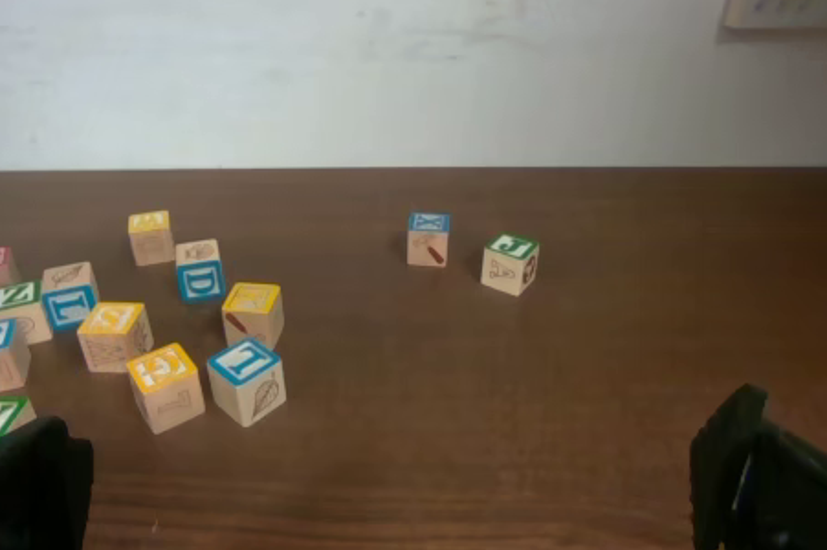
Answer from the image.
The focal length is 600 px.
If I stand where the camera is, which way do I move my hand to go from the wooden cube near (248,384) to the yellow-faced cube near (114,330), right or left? Left
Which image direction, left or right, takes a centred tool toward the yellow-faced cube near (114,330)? Left
